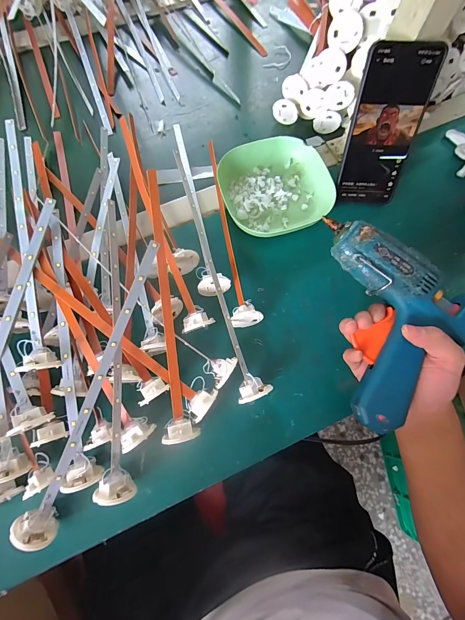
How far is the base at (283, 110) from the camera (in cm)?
45.4
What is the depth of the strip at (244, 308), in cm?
38.3
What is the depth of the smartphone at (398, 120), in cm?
35.2
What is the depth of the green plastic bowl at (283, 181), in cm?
40.0
